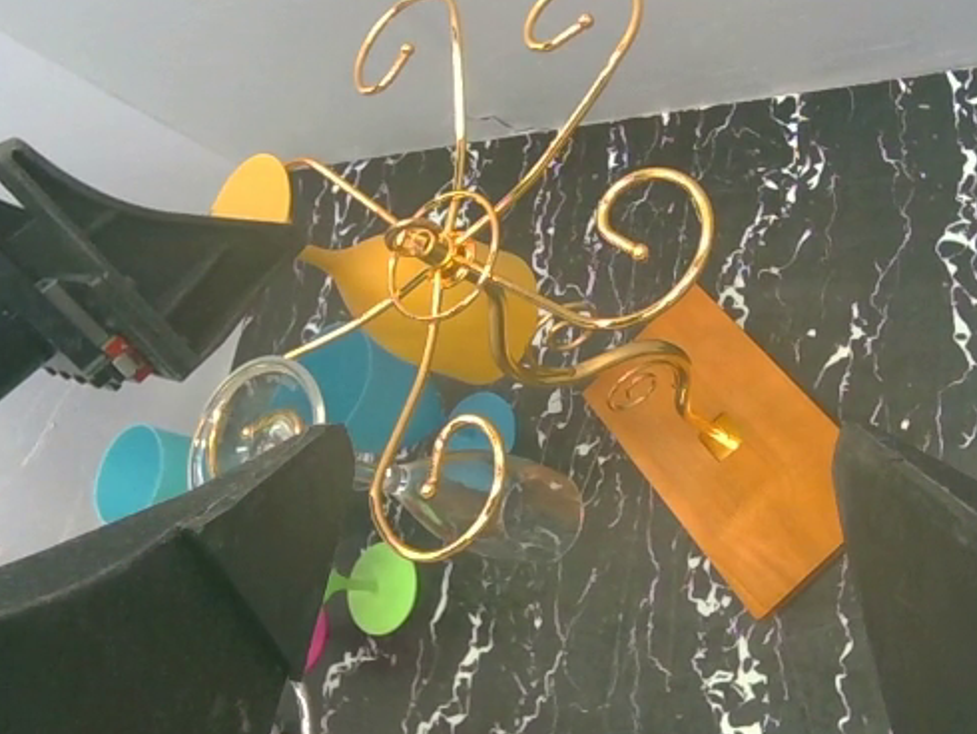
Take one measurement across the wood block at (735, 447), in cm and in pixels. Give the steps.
True size ≈ 11.7 cm
Edges: (666, 501), (804, 395)
Size in the image = √((804 − 666)² + (501 − 395)²) = 174 px
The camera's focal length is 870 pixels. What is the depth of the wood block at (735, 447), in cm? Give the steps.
Depth = focal length × true size / size in the image = 870 × 11.7 / 174 = 58.5 cm
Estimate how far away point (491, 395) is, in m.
0.723
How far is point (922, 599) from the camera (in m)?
0.109
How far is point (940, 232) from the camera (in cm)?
57.7
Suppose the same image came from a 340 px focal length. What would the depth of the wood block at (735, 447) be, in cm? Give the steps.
Depth = focal length × true size / size in the image = 340 × 11.7 / 174 = 22.9 cm
